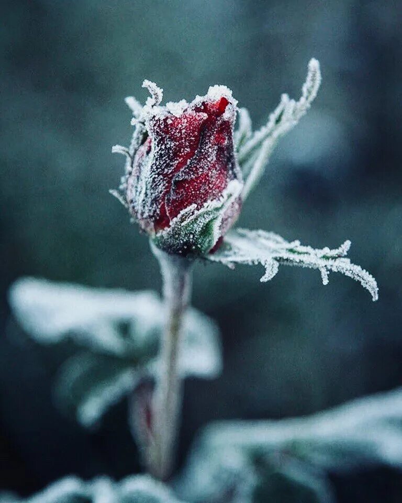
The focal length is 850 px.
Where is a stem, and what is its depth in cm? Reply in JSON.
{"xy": [168, 362], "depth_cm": 19.5}
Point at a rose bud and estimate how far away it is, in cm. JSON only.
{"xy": [183, 170], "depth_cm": 15.5}
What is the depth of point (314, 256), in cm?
15.5
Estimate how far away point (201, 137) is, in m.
0.15
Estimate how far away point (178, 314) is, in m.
0.19
